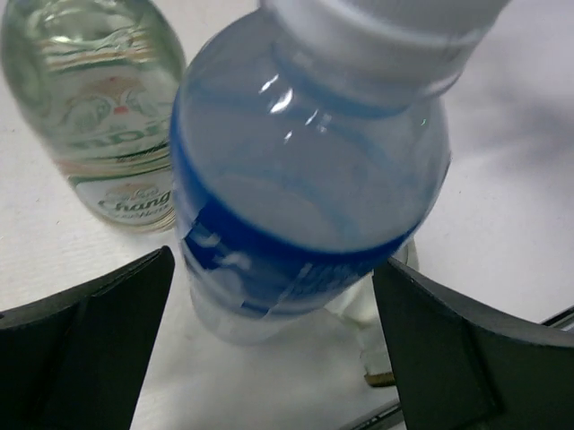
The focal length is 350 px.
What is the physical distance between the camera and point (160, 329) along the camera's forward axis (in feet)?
0.644

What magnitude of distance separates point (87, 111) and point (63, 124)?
0.43 inches

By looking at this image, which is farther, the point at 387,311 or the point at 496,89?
the point at 496,89

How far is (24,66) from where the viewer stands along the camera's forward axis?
11.2cm

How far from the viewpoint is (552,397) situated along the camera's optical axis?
54 millimetres

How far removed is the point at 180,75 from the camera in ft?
0.438

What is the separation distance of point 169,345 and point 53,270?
78mm

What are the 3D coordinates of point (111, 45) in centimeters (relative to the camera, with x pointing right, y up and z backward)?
(-5.5, 5.5, -11.1)

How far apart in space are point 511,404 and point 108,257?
20.5 centimetres

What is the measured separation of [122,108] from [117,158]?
0.022 metres

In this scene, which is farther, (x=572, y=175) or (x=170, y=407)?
(x=572, y=175)

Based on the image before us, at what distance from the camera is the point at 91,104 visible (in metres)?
0.118

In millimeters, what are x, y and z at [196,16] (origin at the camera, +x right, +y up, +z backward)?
(-77, 174, -301)

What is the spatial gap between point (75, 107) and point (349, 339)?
0.611 ft

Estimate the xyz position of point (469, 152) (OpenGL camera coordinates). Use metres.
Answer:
(0.161, 0.057, -0.306)

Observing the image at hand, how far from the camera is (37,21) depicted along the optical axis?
10.5 cm

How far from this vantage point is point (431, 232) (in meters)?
0.263

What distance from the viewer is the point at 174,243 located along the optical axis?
8.59 inches

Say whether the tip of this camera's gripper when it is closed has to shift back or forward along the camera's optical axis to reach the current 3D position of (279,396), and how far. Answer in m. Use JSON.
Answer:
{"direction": "forward", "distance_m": 0.046}

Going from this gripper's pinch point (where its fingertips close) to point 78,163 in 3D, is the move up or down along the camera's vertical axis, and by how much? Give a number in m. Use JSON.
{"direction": "up", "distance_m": 0.039}

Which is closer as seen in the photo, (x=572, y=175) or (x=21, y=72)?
(x=21, y=72)

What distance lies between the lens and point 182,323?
0.656 feet

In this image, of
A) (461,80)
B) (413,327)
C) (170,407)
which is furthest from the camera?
(461,80)

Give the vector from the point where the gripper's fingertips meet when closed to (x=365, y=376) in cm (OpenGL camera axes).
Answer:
(4.9, -6.9, -4.1)

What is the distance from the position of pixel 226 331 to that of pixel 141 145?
0.356 feet

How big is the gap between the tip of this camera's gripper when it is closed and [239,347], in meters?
0.080

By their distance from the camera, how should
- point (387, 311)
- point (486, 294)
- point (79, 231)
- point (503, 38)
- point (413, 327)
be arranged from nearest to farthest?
point (413, 327), point (387, 311), point (79, 231), point (486, 294), point (503, 38)
